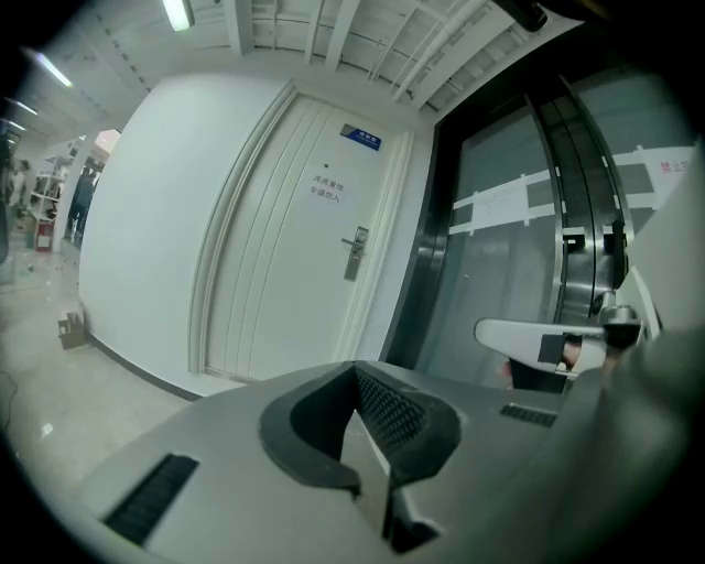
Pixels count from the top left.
Q: How far apart are the lock plate at x=354, y=255 and the point at x=263, y=203 in real space, point to point?
A: Approximately 628 millimetres.
Q: how about the lock plate at x=354, y=255, is it farther than 600 millimetres from the camera
(Y/N)
A: Y
Q: Which object has the greater depth, the point at x=468, y=255 or the point at x=386, y=256?
A: The point at x=386, y=256 is further away.
Q: Compare the point at x=367, y=181 with the point at x=263, y=203: which one is closer to the camera?
A: That's the point at x=263, y=203.
Q: The point at x=273, y=187 — depth?
A: Looks like 858 millimetres.
Q: Checking: how far is the point at x=264, y=302 from my camera right now?
A: 913 millimetres or so.
Q: Depth estimate for the point at x=369, y=315, please.
A: I'd say 1049 millimetres.
